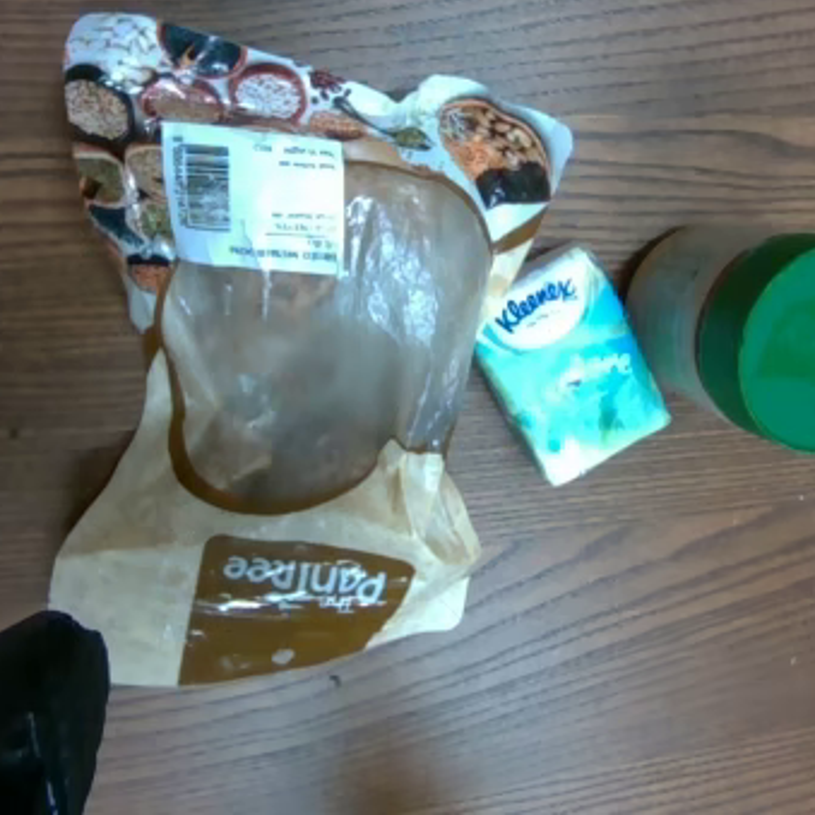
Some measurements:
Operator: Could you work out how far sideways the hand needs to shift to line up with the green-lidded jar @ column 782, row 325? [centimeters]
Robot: 9.3 to the right
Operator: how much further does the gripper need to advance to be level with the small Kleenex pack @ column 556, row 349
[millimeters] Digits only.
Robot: 180
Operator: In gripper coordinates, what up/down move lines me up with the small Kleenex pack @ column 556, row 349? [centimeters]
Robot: 3.7 down
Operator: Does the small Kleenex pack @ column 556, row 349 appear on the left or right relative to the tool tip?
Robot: right
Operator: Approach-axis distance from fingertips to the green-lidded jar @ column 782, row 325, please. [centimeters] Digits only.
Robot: 14.3
